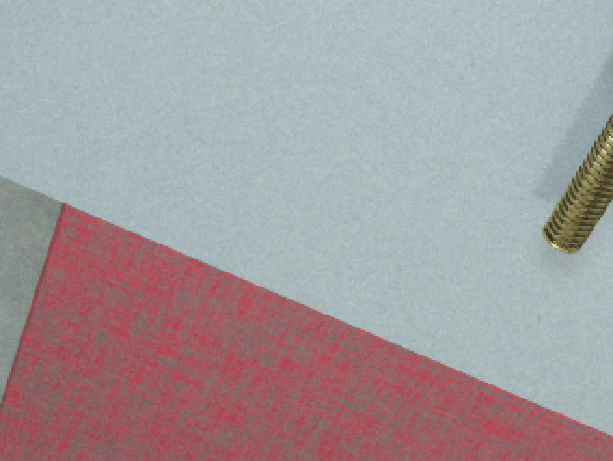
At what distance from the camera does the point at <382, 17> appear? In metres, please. Approximately 0.430 m.
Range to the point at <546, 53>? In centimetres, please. The point at <546, 53> sits about 42.6 cm away.
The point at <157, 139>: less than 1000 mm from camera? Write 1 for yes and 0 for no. 1
